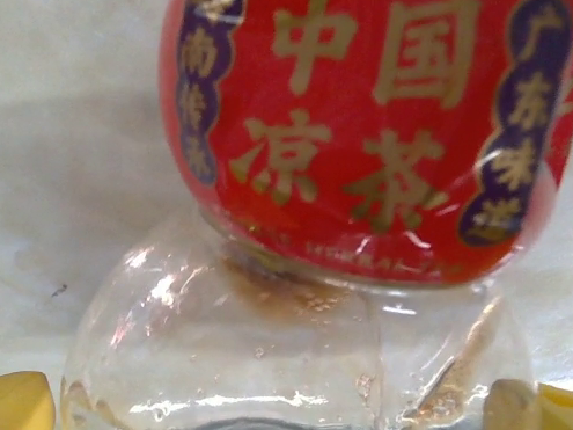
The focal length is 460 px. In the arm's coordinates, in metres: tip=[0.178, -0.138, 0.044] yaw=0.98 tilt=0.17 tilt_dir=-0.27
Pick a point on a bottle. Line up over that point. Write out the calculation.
Bottle: pixel (271, 323)
Where the gripper would land: (263, 301)
Offset right in the picture ≈ 0.002 m
Offset up in the picture ≈ -0.007 m
Picture right, in the arm's axes = (cos(yaw), sin(yaw)) = (cos(0.98), sin(0.98)) = (0.557, 0.830)
Picture up, in the arm's axes = (-sin(yaw), cos(yaw)) = (-0.830, 0.557)
Move = offset right × picture right + offset up × picture up = 0.002 × (0.557, 0.830) + (-0.007) × (-0.830, 0.557) = (0.007, -0.002) m
Goal = tip + move = (0.178, -0.138) + (0.007, -0.002) = (0.185, -0.140) m
Length of the move = √(0.007² + (-0.002)²) = 0.007 m
Lined up already (within 0.02 m)? 0.007 < 0.02, so yes
